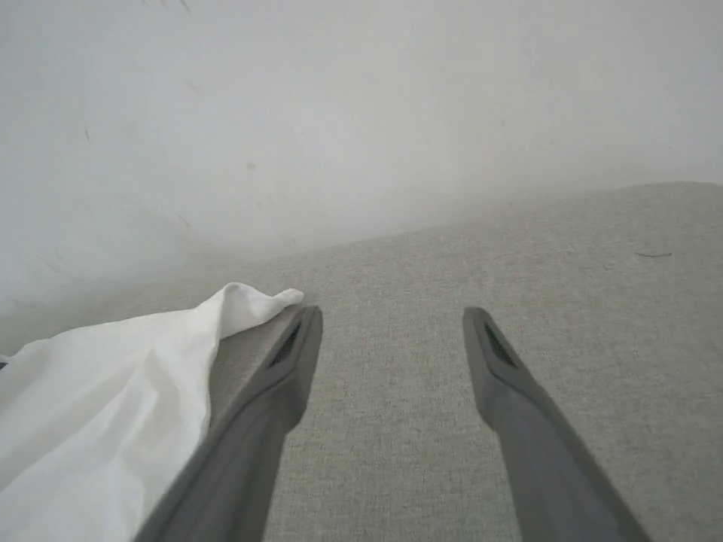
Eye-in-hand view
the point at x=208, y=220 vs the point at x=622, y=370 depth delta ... 317 mm
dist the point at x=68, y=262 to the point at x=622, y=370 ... 702 mm
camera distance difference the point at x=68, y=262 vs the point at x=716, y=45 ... 275 mm
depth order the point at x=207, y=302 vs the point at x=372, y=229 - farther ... The point at x=372, y=229
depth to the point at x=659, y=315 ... 207 mm
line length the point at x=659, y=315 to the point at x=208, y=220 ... 491 mm
